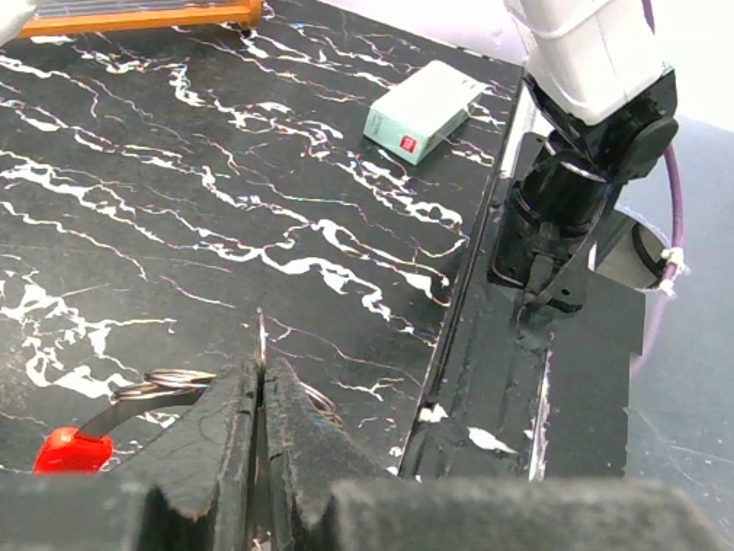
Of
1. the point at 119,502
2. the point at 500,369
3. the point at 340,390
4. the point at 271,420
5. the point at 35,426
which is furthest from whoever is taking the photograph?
the point at 500,369

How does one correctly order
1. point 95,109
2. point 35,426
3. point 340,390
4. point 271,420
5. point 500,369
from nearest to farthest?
point 271,420 < point 35,426 < point 340,390 < point 500,369 < point 95,109

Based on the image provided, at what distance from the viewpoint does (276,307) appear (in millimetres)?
408

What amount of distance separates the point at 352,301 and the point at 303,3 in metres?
0.415

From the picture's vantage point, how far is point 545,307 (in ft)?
1.552

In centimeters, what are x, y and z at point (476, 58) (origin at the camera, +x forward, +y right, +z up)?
(69.6, 11.2, 23.0)

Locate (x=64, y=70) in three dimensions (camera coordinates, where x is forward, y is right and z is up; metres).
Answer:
(0.513, -0.261, 0.178)

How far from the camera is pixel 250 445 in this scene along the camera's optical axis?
93 mm

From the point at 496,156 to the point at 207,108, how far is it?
0.848 feet

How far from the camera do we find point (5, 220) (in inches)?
15.43

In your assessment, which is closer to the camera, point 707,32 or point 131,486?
point 131,486

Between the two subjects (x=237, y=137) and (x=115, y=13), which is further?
(x=115, y=13)

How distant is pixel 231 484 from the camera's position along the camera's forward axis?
0.231 feet

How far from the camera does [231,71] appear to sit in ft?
1.876

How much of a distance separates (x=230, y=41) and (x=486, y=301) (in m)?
0.357

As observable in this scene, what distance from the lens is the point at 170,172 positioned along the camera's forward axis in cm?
46.3

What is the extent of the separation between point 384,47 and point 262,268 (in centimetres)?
34.8

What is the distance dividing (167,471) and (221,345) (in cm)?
31.1

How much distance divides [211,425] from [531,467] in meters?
0.325

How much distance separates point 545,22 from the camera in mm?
345

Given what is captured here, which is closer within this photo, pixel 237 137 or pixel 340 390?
pixel 340 390

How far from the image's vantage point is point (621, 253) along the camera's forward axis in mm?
539

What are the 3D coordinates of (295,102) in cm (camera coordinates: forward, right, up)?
(56.4, -6.5, 15.5)
